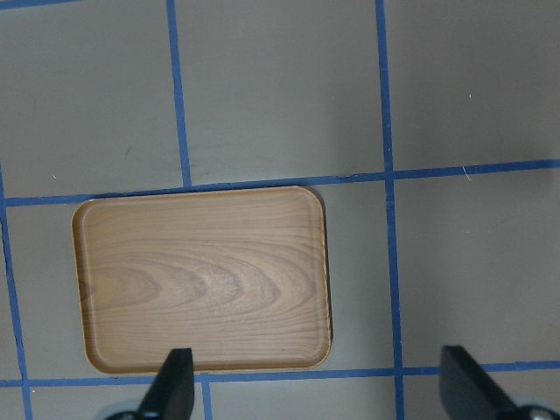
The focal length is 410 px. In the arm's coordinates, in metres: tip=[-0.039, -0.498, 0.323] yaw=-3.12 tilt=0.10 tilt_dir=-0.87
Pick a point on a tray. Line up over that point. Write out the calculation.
Tray: at (214, 273)
Where the gripper would land: (312, 248)
Error right in the picture ≈ -0.122 m
Error up in the picture ≈ -0.030 m
Picture right, in the arm's axes = (cos(yaw), sin(yaw)) = (cos(-3.12), sin(-3.12)) = (-1.000, -0.022)
Picture up, in the arm's axes = (-sin(yaw), cos(yaw)) = (0.022, -1.000)
Move = error right · picture right + error up · picture up = -0.122 · (-1.000, -0.022) + (-0.030) · (0.022, -1.000) = (0.121, 0.033) m
Goal = tip + move = (-0.039, -0.498) + (0.121, 0.033) = (0.082, -0.465) m
Length of the move = √(0.121² + 0.033²) = 0.125 m
Lined up already (within 0.02 m)? 0.125 ≥ 0.02, so no
